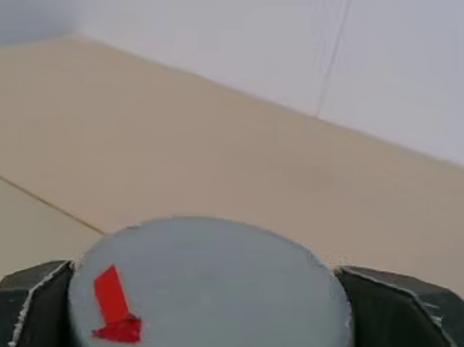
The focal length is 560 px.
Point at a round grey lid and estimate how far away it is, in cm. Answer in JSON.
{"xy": [214, 302], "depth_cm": 8.7}
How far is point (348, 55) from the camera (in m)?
0.681
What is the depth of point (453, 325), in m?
0.069
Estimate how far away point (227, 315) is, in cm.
8.4
